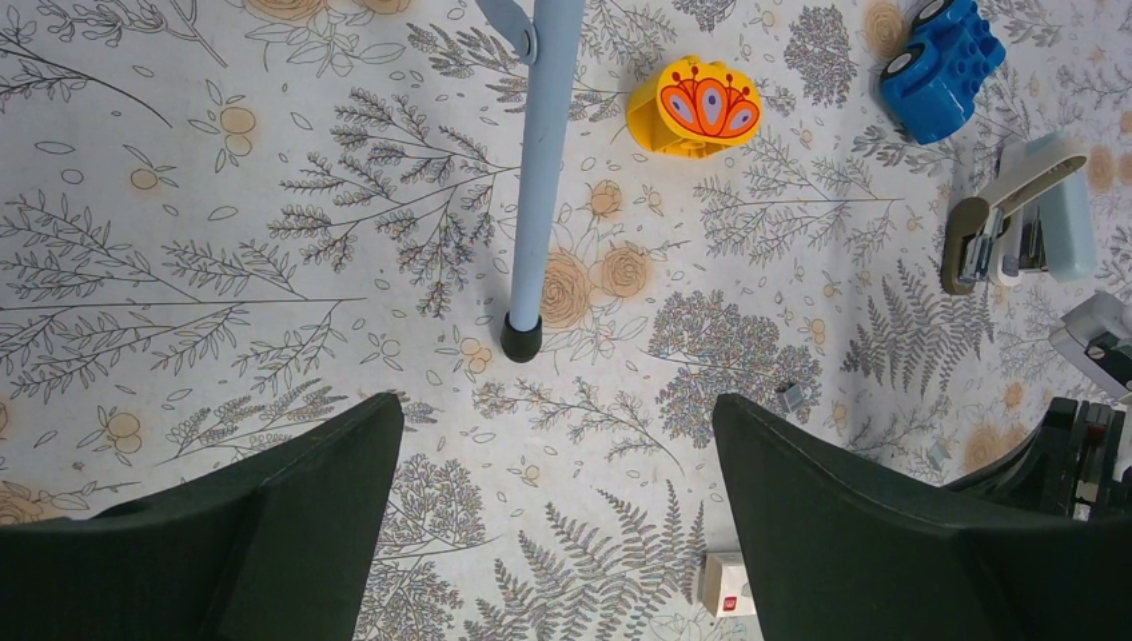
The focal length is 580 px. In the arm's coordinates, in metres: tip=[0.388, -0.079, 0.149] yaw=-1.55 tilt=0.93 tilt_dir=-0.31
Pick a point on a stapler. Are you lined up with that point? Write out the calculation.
Stapler: at (996, 247)
Going straight down, the gripper lands at: (451, 362)
Gap right in the picture ~ 0.380 m
Gap up in the picture ~ 0.072 m
Picture right, in the arm's axes = (cos(yaw), sin(yaw)) = (cos(-1.55), sin(-1.55)) = (0.021, -1.000)
Picture up, in the arm's axes = (-sin(yaw), cos(yaw)) = (1.000, 0.021)
Move = gap right * picture right + gap up * picture up = 0.380 * (0.021, -1.000) + 0.072 * (1.000, 0.021) = (0.080, -0.378) m
Goal = tip + move = (0.388, -0.079) + (0.080, -0.378) = (0.468, -0.457) m
Distance to move = sqrt(0.080**2 + (-0.378)**2) = 0.386 m
Lined up (within 0.02 m)? 0.386 >= 0.02, so no
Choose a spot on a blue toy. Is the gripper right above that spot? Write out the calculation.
Blue toy: at (933, 76)
Going straight down, the gripper lands at: (451, 362)
Gap right in the picture ~ 0.285 m
Gap up in the picture ~ 0.169 m
Picture right, in the arm's axes = (cos(yaw), sin(yaw)) = (cos(-1.55), sin(-1.55)) = (0.021, -1.000)
Picture up, in the arm's axes = (-sin(yaw), cos(yaw)) = (1.000, 0.021)
Move = gap right * picture right + gap up * picture up = 0.285 * (0.021, -1.000) + 0.169 * (1.000, 0.021) = (0.175, -0.281) m
Goal = tip + move = (0.388, -0.079) + (0.175, -0.281) = (0.563, -0.360) m
Distance to move = sqrt(0.175**2 + (-0.281)**2) = 0.331 m
Lined up (within 0.02 m)? 0.331 >= 0.02, so no
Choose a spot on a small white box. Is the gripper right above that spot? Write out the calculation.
Small white box: at (725, 590)
Going straight down, the gripper lands at: (451, 362)
Gap right in the picture ~ 0.151 m
Gap up in the picture ~ -0.132 m
Picture right, in the arm's axes = (cos(yaw), sin(yaw)) = (cos(-1.55), sin(-1.55)) = (0.021, -1.000)
Picture up, in the arm's axes = (-sin(yaw), cos(yaw)) = (1.000, 0.021)
Move = gap right * picture right + gap up * picture up = 0.151 * (0.021, -1.000) + (-0.132) * (1.000, 0.021) = (-0.129, -0.154) m
Goal = tip + move = (0.388, -0.079) + (-0.129, -0.154) = (0.259, -0.233) m
Distance to move = sqrt((-0.129)**2 + (-0.154)**2) = 0.201 m
Lined up (within 0.02 m)? 0.201 >= 0.02, so no
